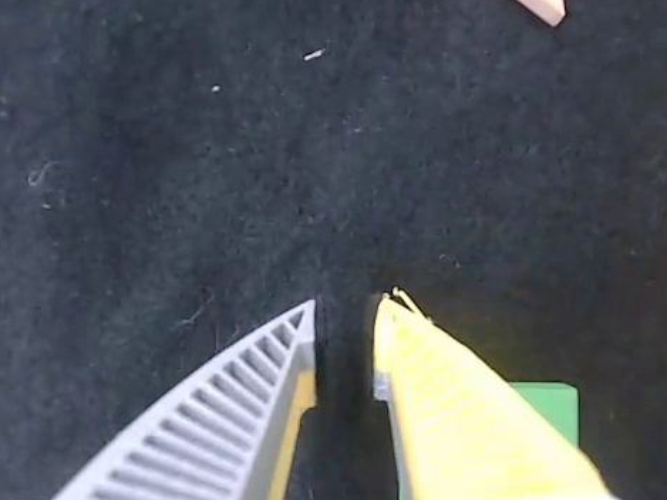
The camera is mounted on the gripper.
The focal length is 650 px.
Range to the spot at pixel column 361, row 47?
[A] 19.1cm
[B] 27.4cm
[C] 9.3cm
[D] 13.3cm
[D]
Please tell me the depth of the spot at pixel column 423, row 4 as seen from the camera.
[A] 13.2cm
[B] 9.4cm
[A]
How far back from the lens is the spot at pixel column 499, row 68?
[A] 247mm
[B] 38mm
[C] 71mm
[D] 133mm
[D]
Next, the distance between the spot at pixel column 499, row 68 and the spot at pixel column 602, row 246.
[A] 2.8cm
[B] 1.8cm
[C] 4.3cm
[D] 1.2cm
[C]
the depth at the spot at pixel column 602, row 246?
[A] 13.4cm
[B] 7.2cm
[A]
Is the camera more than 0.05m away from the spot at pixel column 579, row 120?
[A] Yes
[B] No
[A]
